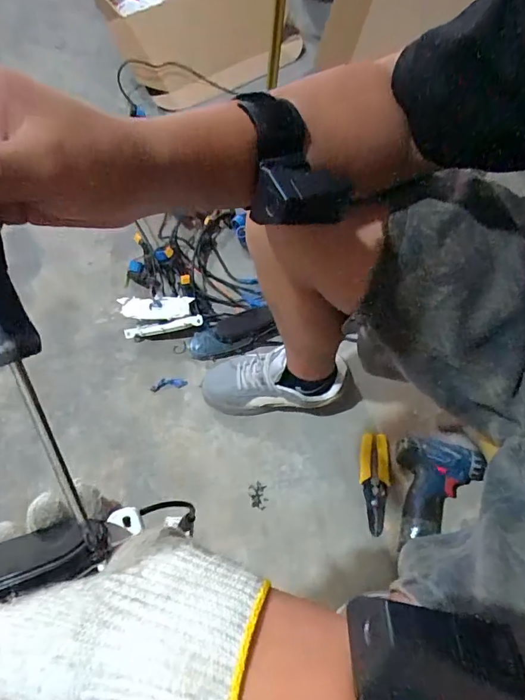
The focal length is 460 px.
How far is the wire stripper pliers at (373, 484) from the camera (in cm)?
77.6
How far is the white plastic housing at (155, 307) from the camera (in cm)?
88.6
